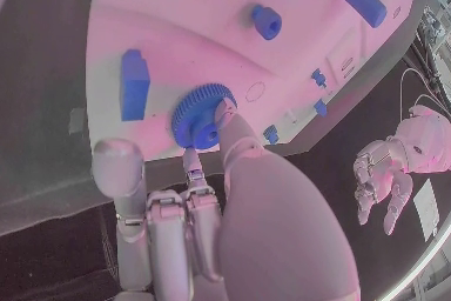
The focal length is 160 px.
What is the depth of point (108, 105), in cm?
7.8
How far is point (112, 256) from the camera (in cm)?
47.5
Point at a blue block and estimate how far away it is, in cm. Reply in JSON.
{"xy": [134, 82], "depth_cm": 5.7}
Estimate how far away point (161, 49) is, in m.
0.074
